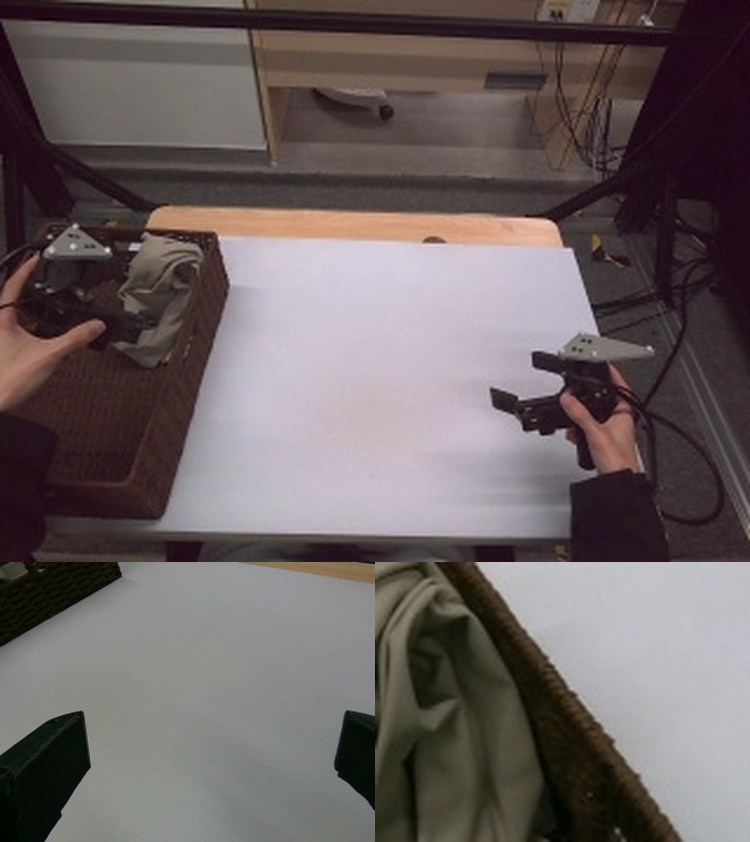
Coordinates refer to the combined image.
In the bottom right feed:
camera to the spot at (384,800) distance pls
9.2 in from the camera.
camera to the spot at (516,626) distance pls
8.4 in from the camera.
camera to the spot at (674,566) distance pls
15.3 in from the camera.
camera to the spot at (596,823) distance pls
8.6 in from the camera.
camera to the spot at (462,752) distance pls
9.5 in from the camera.
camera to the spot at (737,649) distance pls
14.0 in from the camera.
